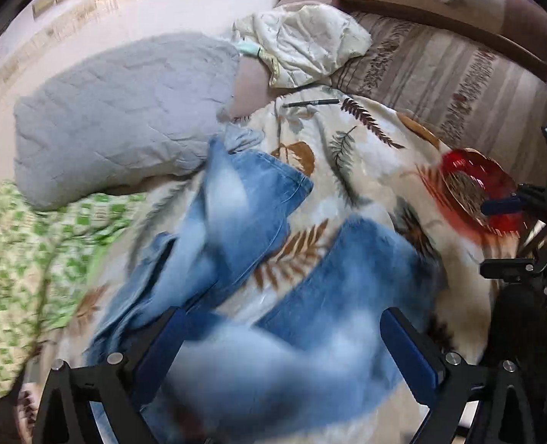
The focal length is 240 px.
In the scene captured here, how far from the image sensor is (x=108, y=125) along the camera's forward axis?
33.6 centimetres

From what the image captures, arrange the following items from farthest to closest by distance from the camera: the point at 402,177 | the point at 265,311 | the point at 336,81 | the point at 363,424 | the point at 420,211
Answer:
1. the point at 336,81
2. the point at 402,177
3. the point at 420,211
4. the point at 265,311
5. the point at 363,424

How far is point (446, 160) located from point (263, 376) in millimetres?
444

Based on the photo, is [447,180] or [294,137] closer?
[447,180]

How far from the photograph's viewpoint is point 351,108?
1.755ft

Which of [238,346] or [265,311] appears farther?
[265,311]

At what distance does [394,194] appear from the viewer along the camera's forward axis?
0.352 meters

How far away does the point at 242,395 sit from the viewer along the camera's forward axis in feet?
0.534

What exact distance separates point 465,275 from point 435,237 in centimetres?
7.6

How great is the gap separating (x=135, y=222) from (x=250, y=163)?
248 millimetres

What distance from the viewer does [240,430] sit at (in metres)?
0.142

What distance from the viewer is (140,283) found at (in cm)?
22.6

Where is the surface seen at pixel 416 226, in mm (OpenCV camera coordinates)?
(215, 3, 308)

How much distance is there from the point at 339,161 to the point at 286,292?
251mm

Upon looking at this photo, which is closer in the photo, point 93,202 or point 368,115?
point 93,202

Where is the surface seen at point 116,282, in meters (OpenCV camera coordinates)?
(-0.264, 0.095, 0.320)

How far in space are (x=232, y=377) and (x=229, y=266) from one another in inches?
4.72

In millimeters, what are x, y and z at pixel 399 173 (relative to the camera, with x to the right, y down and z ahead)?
(219, -89, 366)

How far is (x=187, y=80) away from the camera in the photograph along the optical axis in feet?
1.306

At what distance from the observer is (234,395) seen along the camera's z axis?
162 mm

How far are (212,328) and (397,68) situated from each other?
2.277 ft

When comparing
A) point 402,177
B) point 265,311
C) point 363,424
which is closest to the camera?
point 363,424

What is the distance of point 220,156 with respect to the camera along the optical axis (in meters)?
0.286
